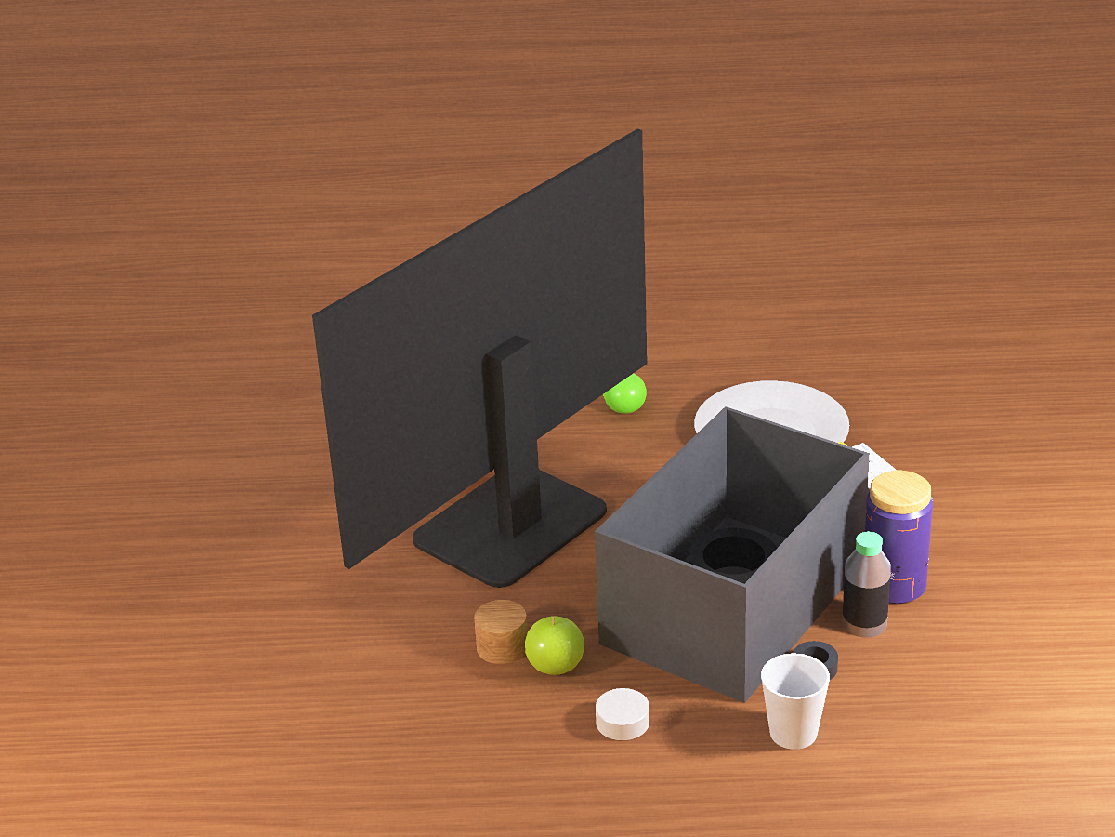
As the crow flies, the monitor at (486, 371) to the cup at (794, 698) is 0.56 meters.
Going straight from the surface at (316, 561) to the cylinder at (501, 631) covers 0.32 meters.
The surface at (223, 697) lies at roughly 2.37 meters from the camera.
